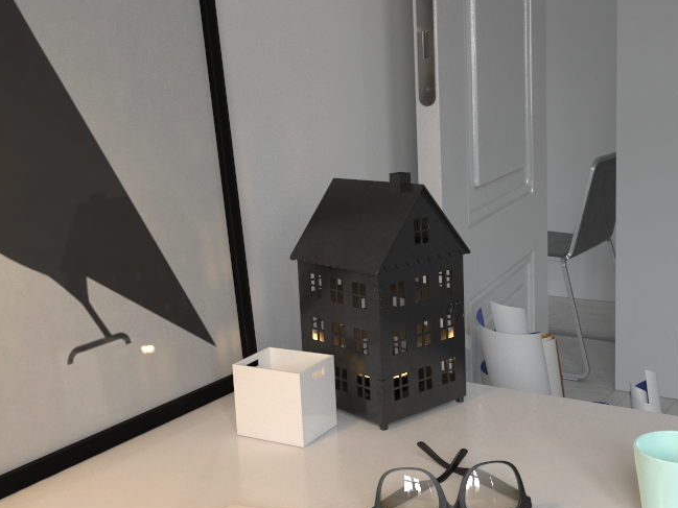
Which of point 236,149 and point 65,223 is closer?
point 65,223

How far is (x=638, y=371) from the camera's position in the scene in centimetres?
324

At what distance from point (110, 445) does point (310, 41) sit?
2.14 ft

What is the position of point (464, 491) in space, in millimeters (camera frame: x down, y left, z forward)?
(183, -96, 720)

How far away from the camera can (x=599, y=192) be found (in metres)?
3.42

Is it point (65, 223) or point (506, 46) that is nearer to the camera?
point (65, 223)

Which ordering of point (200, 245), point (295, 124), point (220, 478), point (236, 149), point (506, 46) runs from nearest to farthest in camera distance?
point (220, 478) → point (200, 245) → point (236, 149) → point (295, 124) → point (506, 46)

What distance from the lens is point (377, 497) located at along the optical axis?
719mm

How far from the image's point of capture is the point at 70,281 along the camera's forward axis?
86 cm

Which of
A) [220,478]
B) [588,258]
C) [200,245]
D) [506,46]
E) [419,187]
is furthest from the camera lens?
[588,258]

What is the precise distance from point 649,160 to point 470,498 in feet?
8.48

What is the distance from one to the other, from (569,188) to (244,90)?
3.57m

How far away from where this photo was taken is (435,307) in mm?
945

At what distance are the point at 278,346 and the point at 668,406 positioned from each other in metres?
2.21

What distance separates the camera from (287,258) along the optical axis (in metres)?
1.28

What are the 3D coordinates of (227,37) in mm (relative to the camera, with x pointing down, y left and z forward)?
(-271, 139, 1144)

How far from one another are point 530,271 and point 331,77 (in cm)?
67

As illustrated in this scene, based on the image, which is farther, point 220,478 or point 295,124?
point 295,124

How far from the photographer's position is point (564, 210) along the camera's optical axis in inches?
180

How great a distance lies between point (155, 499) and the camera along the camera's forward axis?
0.78 metres

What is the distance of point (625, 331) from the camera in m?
3.24

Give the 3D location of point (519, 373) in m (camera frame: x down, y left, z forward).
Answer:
(0.17, -0.26, 1.35)

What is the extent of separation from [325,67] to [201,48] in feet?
1.11
